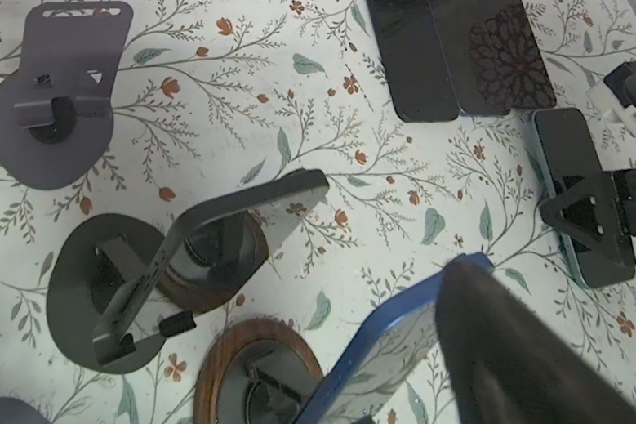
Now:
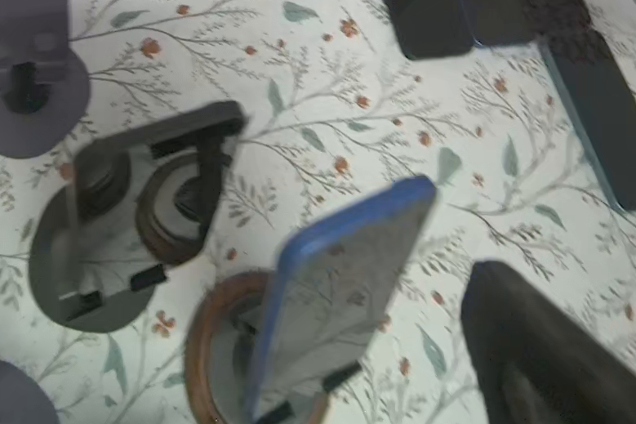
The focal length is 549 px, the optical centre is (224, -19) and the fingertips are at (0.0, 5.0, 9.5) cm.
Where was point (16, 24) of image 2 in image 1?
[72, 61]
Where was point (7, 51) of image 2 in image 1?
[55, 85]
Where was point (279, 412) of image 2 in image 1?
out of view
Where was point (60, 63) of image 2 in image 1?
[98, 99]
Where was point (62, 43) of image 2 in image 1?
[105, 81]
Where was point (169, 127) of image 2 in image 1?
[264, 192]
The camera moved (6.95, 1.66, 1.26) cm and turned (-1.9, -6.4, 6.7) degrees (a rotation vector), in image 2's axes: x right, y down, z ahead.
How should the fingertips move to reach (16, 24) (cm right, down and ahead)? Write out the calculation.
In image 1: (72, 61)
Lens distortion: small
Corrected for the turn = (72, 61) rotated by (1.9, 6.4, -6.7) degrees = (146, 54)
Shift in x = 146 − 16 = 130 px
Pixels from centre = 146 − 224 = -78 px
Depth = (focal length × move right − pixels from centre × move ahead) ÷ shift = (549 × 6.95 − (-78) × 1.26) ÷ 130 = (3815.55 − (-98.28)) ÷ 130 = 3913.83 ÷ 130 = 30.1 cm
Right of the camera ≈ -11.4 cm
Down from the camera ≈ 2.2 cm
Offset = (right, down, depth) − fingertips = (-11.4, 2.2, 30.1) − (0.0, 5.0, 9.5) = (-11.4, -2.8, 20.6) cm
Between the fingers? no
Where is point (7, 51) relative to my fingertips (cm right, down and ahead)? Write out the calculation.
In image 1: (55, 85)
Lens distortion: small
Corrected for the turn = (55, 85) rotated by (1.9, 6.4, -6.7) degrees = (133, 79)
Shift in x = 133 − 7 = 126 px
Pixels from centre = 133 − 224 = -91 px
Depth = (focal length × move right − pixels from centre × move ahead) ÷ shift = (549 × 6.95 − (-91) × 1.26) ÷ 126 = (3815.55 − (-114.66)) ÷ 126 = 3930.21 ÷ 126 = 31.2 cm
Right of the camera ≈ -12.3 cm
Down from the camera ≈ 3.7 cm
Offset = (right, down, depth) − fingertips = (-12.3, 3.7, 31.2) − (0.0, 5.0, 9.5) = (-12.3, -1.3, 21.7) cm
Between the fingers? no
